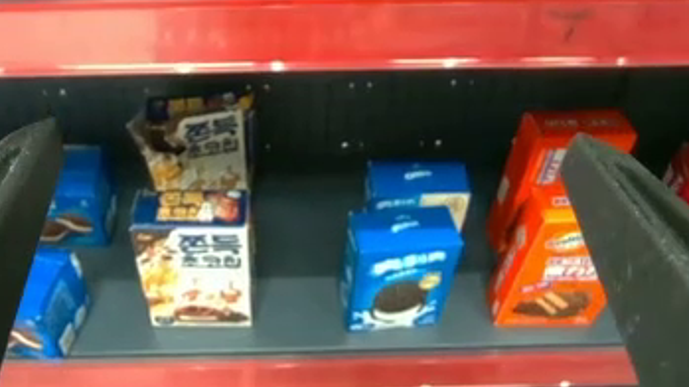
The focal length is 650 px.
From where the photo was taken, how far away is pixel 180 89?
2.471ft

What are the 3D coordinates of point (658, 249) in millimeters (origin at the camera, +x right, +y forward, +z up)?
(45, 104, -8)

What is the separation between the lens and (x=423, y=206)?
2.119ft

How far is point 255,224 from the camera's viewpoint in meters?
0.77

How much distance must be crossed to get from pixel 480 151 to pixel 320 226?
25.2 centimetres

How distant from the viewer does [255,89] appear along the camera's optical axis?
2.609 ft

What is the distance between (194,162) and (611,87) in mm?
521

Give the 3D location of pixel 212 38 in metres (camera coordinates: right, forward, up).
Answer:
(-0.073, 0.351, 0.084)

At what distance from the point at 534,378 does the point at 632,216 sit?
2.161ft

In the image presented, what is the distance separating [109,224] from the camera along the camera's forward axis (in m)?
0.74

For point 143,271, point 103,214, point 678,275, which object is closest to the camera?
point 678,275

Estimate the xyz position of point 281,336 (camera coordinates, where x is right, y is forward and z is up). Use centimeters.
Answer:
(-6.9, 68.6, -14.7)

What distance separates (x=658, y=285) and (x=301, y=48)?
0.28 m

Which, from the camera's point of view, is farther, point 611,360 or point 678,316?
point 611,360

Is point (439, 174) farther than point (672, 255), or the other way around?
point (439, 174)

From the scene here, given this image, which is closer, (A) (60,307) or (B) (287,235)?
(A) (60,307)

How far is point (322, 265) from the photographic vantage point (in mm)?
746

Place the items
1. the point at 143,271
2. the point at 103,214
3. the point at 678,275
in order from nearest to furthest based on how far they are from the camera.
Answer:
the point at 678,275
the point at 143,271
the point at 103,214

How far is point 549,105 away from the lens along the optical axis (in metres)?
0.87

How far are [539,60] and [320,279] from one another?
1.344 feet

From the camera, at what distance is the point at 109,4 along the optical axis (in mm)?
339

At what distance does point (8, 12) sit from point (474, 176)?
62.8 centimetres

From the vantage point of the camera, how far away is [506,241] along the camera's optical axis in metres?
0.73
